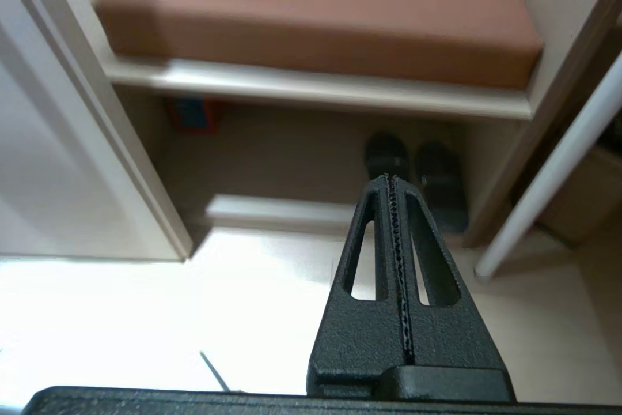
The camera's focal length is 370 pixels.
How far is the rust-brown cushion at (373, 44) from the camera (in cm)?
59.0
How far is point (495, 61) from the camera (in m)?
0.59
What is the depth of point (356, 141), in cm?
103.9
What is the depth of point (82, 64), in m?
0.48
